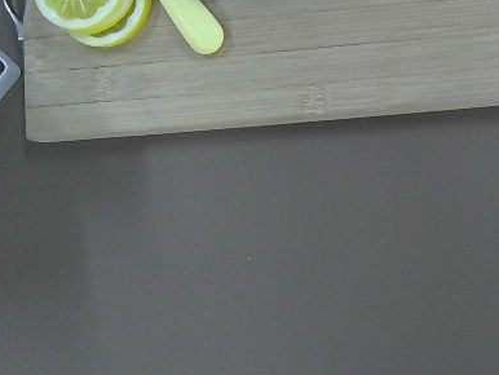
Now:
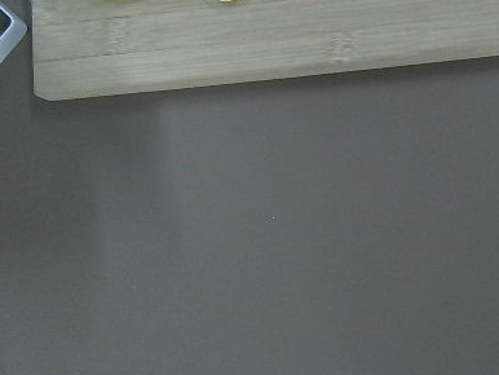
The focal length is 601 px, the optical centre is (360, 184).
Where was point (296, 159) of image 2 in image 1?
[272, 204]
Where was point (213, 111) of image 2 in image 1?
[195, 156]
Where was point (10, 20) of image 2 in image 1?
[4, 65]
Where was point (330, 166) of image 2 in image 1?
[304, 210]
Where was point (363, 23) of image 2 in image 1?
[336, 77]
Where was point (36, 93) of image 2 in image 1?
[28, 137]
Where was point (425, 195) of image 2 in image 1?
[393, 241]
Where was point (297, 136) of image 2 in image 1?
[274, 181]
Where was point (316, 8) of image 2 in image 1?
[291, 61]
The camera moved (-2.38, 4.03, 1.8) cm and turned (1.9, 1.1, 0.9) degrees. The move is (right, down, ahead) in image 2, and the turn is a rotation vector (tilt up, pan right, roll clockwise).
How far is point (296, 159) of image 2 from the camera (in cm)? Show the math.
In image 1: (272, 204)
Lens distortion: small
With the camera's turn undone = (272, 204) rotated by (-1.9, -1.1, -0.9) degrees = (261, 226)
Shift in y = 226 - 159 = 67 px
Pixels from centre = 226 - 184 = 42 px
Depth = (focal length * move down - pixels from centre * move ahead) / shift = (601 * 4.03 - 42 * 1.8) / 67 = (2422.03 - 75.6) / 67 = 2346.43 / 67 = 35.0 cm
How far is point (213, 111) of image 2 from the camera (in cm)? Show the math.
In image 1: (195, 156)
Lens distortion: small
With the camera's turn undone = (195, 156) rotated by (-1.9, -1.1, -0.9) degrees = (182, 179)
Shift in y = 179 - 111 = 68 px
Pixels from centre = 179 - 184 = -5 px
Depth = (focal length * move down - pixels from centre * move ahead) / shift = (601 * 4.03 - (-5) * 1.8) / 68 = (2422.03 - (-9)) / 68 = 2431.03 / 68 = 35.8 cm
